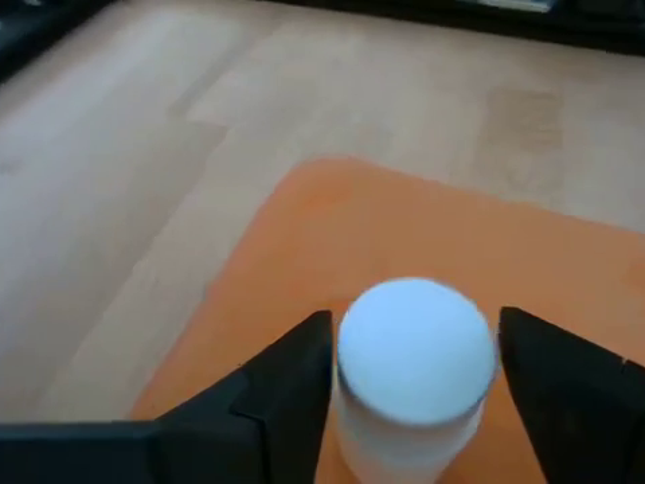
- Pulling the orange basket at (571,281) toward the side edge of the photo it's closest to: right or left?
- right
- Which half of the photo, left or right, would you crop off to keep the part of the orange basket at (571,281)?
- left
